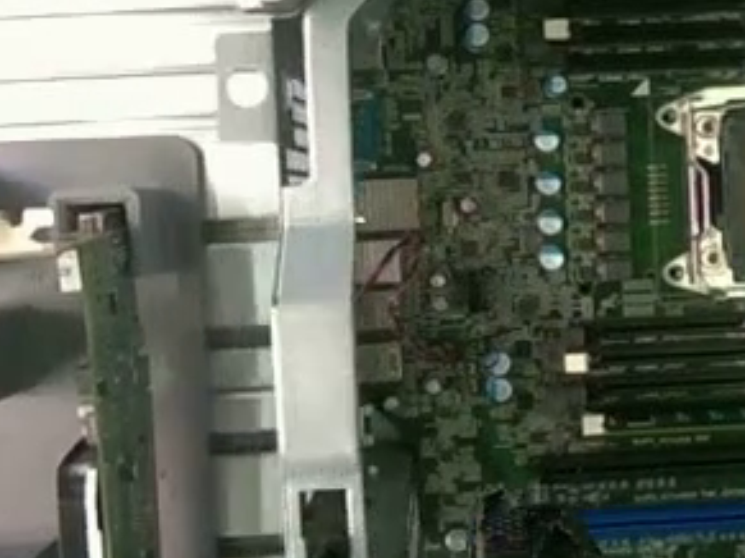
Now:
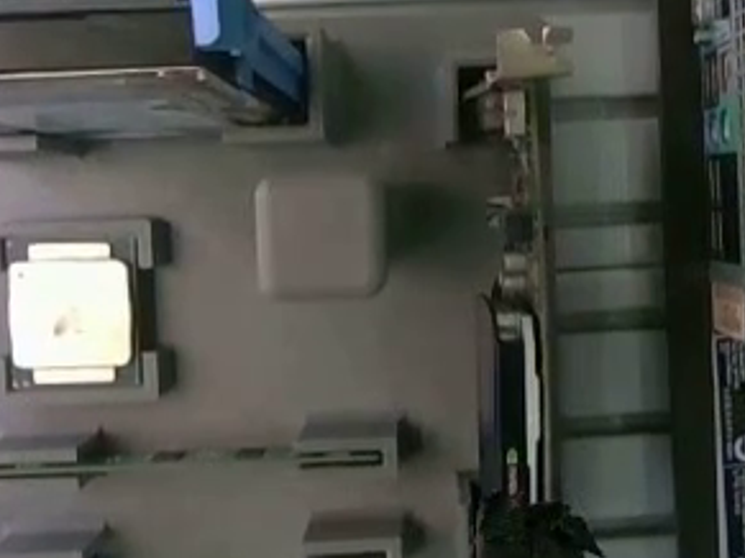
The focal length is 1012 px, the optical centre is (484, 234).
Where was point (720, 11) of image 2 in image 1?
hidden
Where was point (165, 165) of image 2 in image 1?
out of view
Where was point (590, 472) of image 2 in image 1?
out of view
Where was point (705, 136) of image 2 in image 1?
hidden
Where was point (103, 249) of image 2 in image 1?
out of view
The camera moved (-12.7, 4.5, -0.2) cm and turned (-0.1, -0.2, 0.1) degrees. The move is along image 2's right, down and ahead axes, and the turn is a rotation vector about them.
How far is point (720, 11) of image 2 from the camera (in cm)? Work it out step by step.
In image 1: hidden, so can't triangulate
Estimated depth: about 33.2 cm
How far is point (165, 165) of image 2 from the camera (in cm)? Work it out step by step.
In image 1: out of view, so can't triangulate
Estimated depth: about 36.4 cm
